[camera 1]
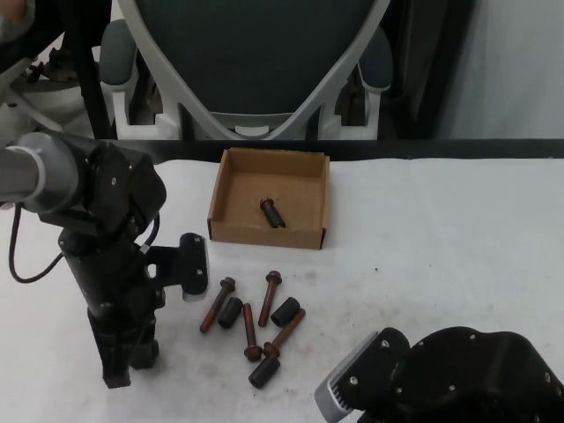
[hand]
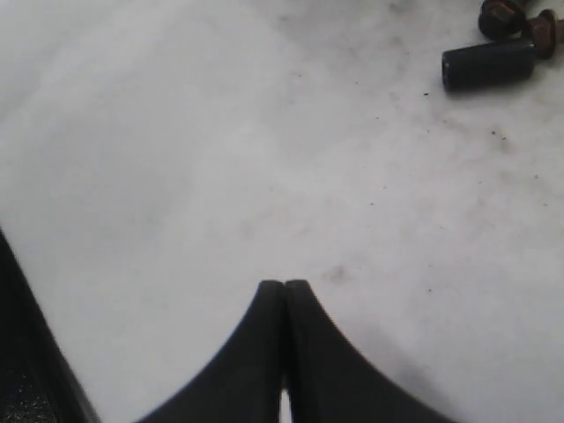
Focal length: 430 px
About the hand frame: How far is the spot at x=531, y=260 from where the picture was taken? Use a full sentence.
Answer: The distance between the lens and the spot at x=531, y=260 is 16.9 centimeters.
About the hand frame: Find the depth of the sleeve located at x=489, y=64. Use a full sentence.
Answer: The sleeve located at x=489, y=64 is at a depth of 18.4 centimeters.
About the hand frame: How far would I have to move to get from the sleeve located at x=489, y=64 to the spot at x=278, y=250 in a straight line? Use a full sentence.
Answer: The spot at x=278, y=250 lies at a distance from the sleeve located at x=489, y=64 of about 12.1 centimeters.
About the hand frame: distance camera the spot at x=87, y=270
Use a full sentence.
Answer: The camera sees the spot at x=87, y=270 at a depth of 22.2 centimeters.
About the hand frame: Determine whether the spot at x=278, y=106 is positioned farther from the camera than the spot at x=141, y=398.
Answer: Yes
